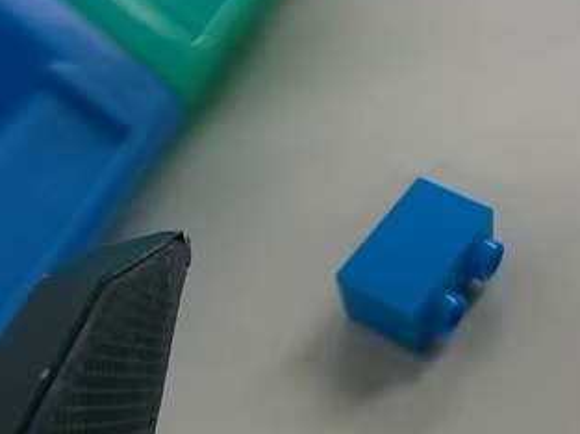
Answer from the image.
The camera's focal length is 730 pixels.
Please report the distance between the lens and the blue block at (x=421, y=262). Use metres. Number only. 0.148
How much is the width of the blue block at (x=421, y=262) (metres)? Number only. 0.026
